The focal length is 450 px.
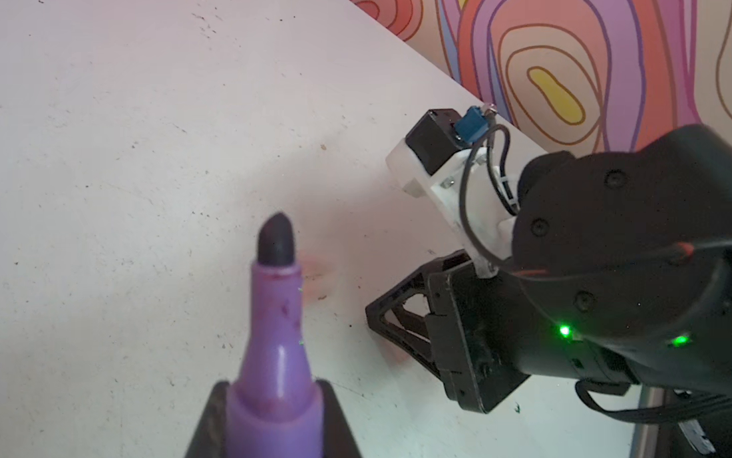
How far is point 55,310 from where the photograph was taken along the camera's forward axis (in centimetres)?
23.7

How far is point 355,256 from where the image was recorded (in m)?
0.376

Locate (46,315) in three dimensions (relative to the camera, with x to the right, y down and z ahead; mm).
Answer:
(-183, 48, 233)

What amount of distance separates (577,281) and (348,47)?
50.1 centimetres

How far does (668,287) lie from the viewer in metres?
0.157

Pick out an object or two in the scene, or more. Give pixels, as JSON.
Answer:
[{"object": "purple pen", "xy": [276, 319]}]

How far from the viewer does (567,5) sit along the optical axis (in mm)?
629

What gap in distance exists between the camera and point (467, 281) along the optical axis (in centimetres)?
25.5

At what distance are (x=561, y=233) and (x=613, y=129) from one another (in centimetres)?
56.6

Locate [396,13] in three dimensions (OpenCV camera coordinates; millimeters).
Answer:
(50, -342, 748)

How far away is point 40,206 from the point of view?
264 millimetres

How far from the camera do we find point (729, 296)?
0.155 meters

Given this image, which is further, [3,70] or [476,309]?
[3,70]

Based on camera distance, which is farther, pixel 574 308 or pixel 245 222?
pixel 245 222

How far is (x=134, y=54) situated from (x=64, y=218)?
206 millimetres

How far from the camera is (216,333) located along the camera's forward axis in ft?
0.925

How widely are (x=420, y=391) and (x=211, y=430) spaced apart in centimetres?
27.6

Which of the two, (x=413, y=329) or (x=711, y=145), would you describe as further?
(x=413, y=329)
